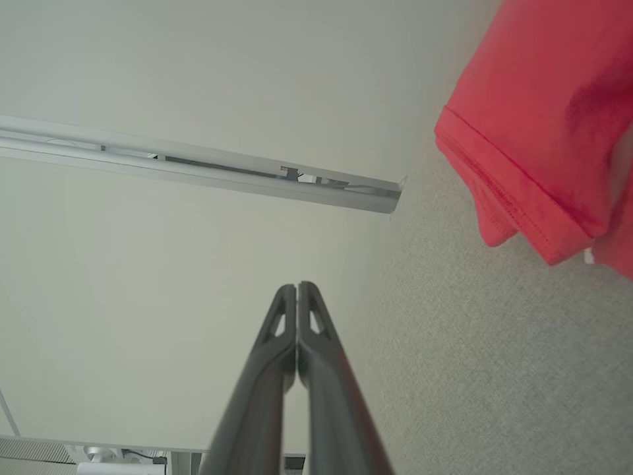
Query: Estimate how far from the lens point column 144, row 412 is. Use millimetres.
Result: I'd say 985 millimetres.
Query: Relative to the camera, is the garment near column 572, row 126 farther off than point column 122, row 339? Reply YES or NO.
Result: NO
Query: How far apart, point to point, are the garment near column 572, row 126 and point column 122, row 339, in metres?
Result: I get 1.013 metres.
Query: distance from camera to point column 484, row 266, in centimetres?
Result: Roughly 23.1 centimetres.
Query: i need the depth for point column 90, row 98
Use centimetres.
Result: It's 60.2 centimetres away.
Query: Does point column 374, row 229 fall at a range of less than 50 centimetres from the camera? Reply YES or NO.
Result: NO
